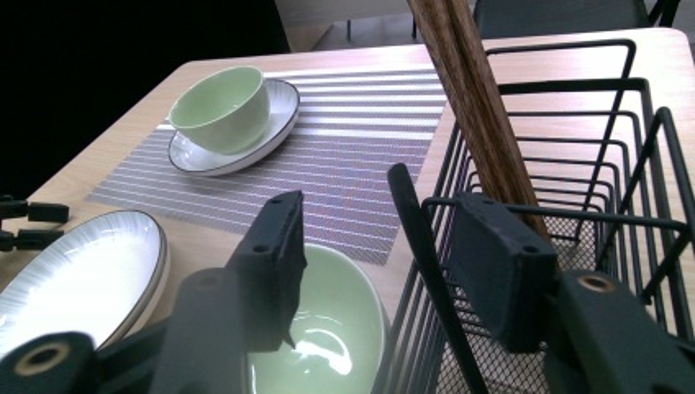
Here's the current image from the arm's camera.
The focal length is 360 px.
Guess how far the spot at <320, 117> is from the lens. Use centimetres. 45.6 centimetres
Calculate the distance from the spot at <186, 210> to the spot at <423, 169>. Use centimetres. 27.1 centimetres
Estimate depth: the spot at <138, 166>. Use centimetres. 51.0 centimetres
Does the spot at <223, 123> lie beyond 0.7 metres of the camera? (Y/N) N
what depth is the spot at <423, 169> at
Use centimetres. 34.5 centimetres
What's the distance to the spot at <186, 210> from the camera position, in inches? 16.1 inches
